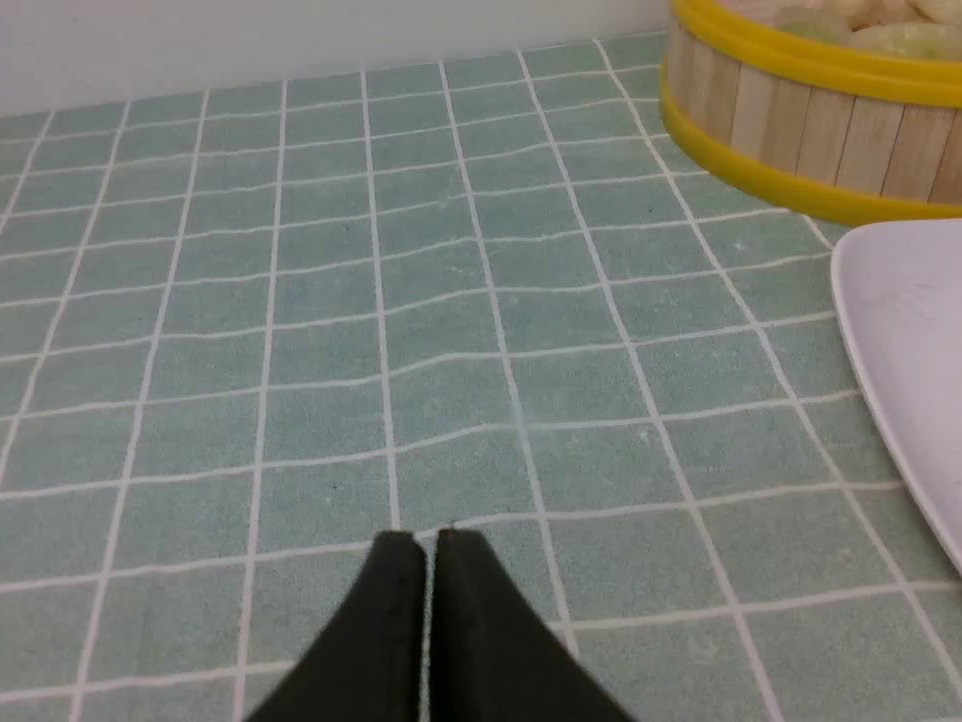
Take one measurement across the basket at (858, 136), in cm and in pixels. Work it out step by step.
Physical size ~ 7.0 cm
Opposite edges: (830, 220), (872, 54)
Apparent size = sqrt((872 - 830)**2 + (220 - 54)**2) = 171 px
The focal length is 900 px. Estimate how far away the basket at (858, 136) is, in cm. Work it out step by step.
Depth = focal length * physical size / apparent size = 900 * 7.0 / 171 = 36.8 cm
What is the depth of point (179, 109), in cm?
54.1
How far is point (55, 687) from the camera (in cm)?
26.2
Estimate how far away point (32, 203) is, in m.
0.47
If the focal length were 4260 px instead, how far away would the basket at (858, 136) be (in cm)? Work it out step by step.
Depth = focal length * physical size / apparent size = 4260 * 7.0 / 171 = 174.4 cm
